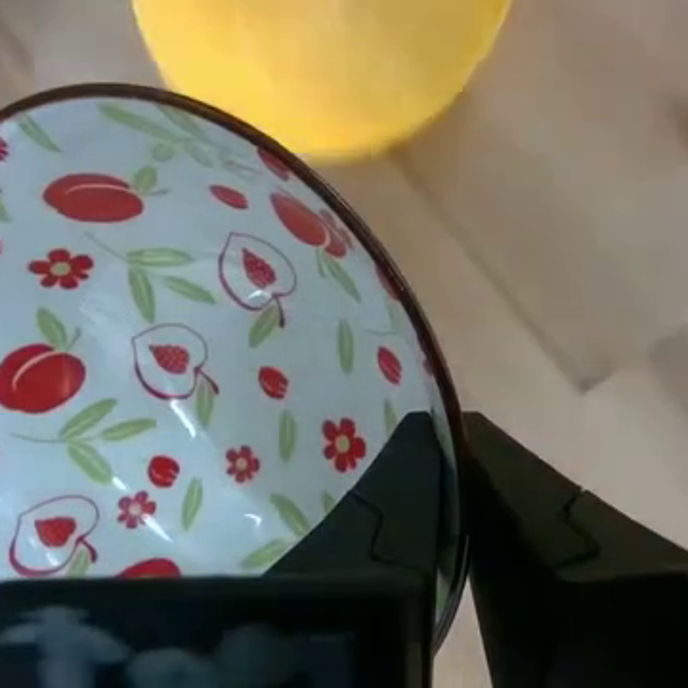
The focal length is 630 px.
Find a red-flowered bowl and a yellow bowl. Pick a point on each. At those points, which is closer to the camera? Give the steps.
Red-flowered bowl: pixel (169, 362), depth ≈ 15.4 cm
Yellow bowl: pixel (339, 73), depth ≈ 22.4 cm
Comparison: 15.4 < 22.4
Closer: red-flowered bowl
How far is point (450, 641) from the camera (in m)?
0.263
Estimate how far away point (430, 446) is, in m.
0.090
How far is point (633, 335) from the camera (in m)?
0.223
